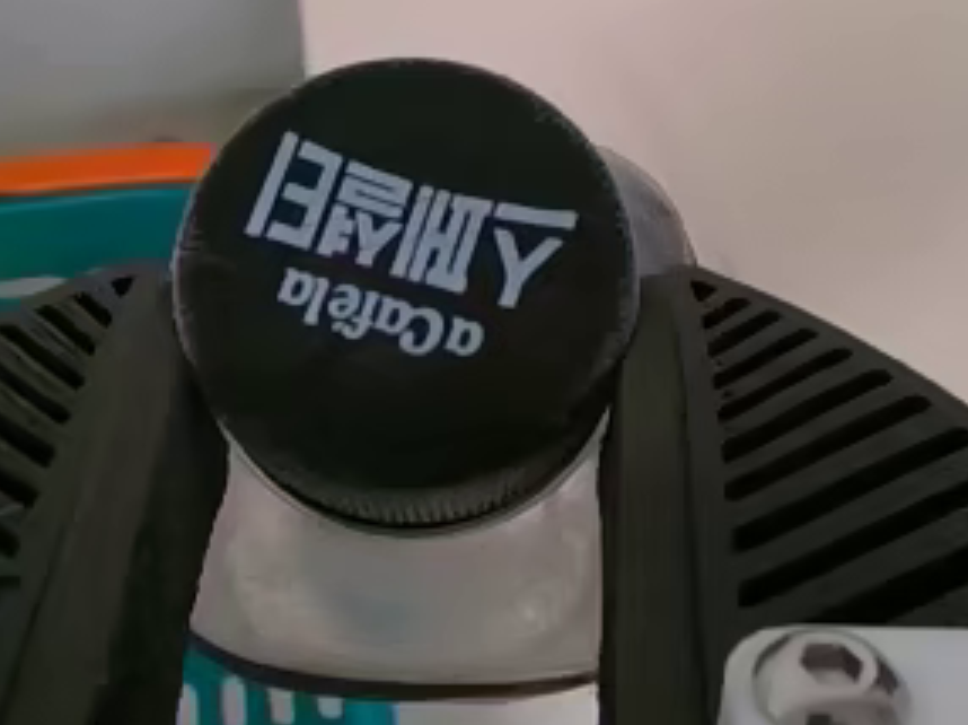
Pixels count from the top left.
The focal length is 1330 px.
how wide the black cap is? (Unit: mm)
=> 38 millimeters
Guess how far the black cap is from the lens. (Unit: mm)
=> 110 millimeters
